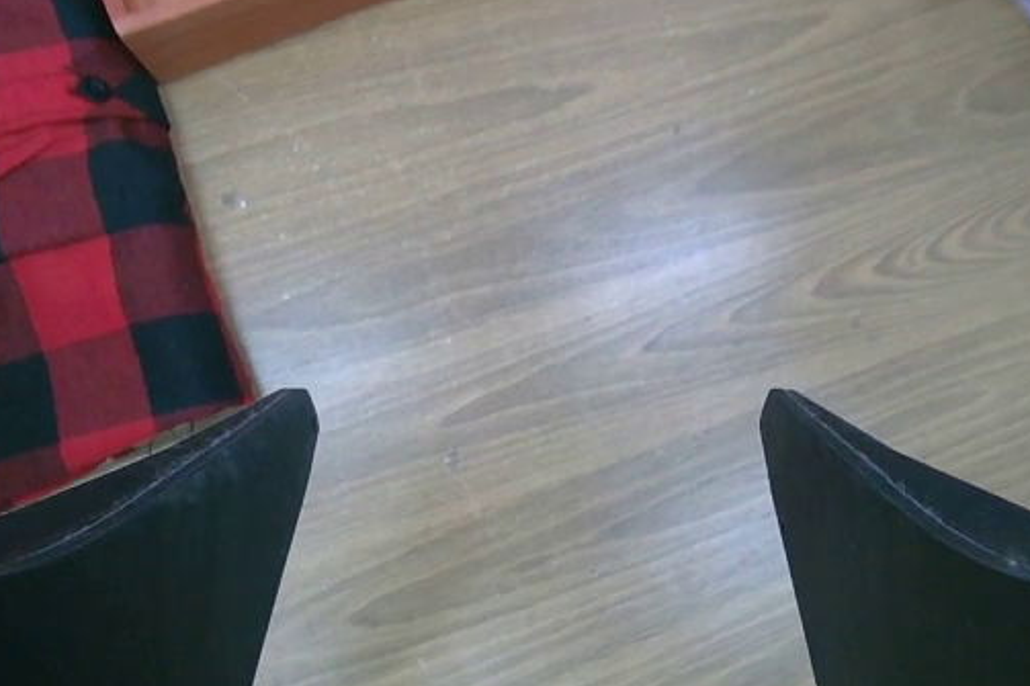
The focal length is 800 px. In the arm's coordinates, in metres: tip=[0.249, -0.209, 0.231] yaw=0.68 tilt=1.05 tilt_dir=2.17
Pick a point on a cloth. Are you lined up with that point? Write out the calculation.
Cloth: pixel (70, 338)
Where the gripper would land if lowered straight down: (483, 433)
Offset right in the picture ≈ -0.169 m
Offset up in the picture ≈ 0.036 m
Picture right, in the arm's axes = (cos(yaw), sin(yaw)) = (cos(0.68), sin(0.68)) = (0.778, 0.629)
Picture up, in the arm's axes = (-sin(yaw), cos(yaw)) = (-0.629, 0.778)
Move = offset right × picture right + offset up × picture up = -0.169 × (0.778, 0.629) + 0.036 × (-0.629, 0.778) = (-0.154, -0.078) m
New position = tip + move = (0.249, -0.209) + (-0.154, -0.078) = (0.095, -0.287) m
Length of the move = √((-0.154)² + (-0.078)²) = 0.173 m
Lined up (within 0.02 m)? 0.173 ≥ 0.02, so no
